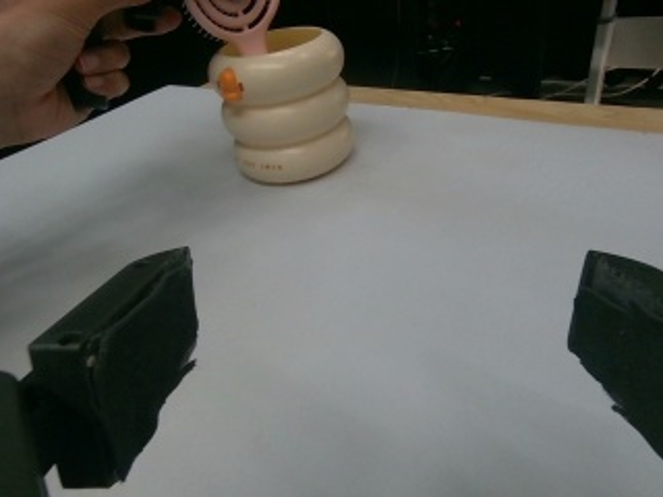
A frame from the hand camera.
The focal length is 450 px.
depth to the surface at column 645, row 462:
15.6 centimeters.
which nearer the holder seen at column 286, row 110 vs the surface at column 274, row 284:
The surface at column 274, row 284.
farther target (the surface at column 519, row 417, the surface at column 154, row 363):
The surface at column 519, row 417.
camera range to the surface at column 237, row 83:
30.8 centimeters.
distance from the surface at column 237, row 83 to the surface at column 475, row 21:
187.2 centimeters.
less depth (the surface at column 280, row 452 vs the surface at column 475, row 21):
The surface at column 280, row 452.
